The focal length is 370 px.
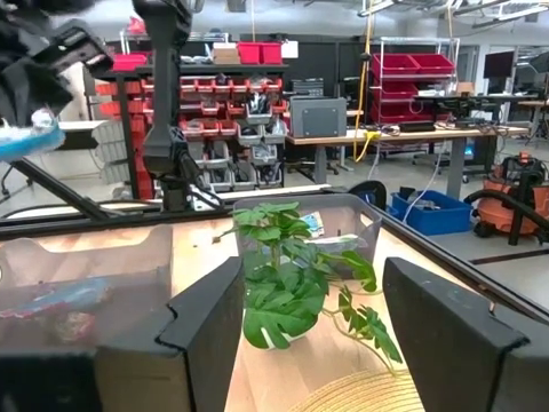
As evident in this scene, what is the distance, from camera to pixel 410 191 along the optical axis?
3.10 meters

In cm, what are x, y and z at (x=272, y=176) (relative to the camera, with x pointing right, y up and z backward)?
(-1.1, 19.1, -244.1)

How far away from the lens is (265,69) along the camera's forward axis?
230.4 cm

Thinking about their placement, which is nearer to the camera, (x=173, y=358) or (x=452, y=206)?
(x=173, y=358)

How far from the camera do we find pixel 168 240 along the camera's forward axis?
1.601 feet

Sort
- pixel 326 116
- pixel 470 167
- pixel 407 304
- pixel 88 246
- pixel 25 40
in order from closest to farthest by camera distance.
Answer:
pixel 407 304 < pixel 25 40 < pixel 88 246 < pixel 326 116 < pixel 470 167

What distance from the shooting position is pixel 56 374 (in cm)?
3.5

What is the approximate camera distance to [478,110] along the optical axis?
3460 mm

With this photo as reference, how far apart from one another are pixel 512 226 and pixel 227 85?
2.09 m

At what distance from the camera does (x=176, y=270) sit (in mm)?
536

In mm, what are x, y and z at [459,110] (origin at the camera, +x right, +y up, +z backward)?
(1733, 896, -3440)

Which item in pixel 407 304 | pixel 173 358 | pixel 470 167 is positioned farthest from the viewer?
pixel 470 167

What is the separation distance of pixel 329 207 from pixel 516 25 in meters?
5.73

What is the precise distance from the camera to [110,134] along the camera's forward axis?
2.66 m

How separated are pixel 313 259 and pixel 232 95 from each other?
7.067 feet

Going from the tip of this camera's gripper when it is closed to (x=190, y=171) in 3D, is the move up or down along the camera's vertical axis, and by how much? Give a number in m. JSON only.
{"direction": "up", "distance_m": 0.087}

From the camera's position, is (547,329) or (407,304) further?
(407,304)

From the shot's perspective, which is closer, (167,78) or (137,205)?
(167,78)

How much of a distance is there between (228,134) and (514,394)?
2346mm

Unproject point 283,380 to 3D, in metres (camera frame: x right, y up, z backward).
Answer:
(0.008, -0.155, -0.327)

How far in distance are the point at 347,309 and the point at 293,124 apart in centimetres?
200.7

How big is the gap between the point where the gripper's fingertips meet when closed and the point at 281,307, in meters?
0.18

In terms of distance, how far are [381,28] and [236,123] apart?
3.46 metres

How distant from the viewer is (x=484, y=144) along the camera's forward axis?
3494 mm

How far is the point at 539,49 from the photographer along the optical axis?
4906mm

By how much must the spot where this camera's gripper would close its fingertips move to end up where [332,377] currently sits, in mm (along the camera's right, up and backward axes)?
(40, -134, -219)

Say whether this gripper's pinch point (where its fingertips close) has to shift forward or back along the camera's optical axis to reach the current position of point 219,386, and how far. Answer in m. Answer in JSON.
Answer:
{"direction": "back", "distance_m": 0.032}
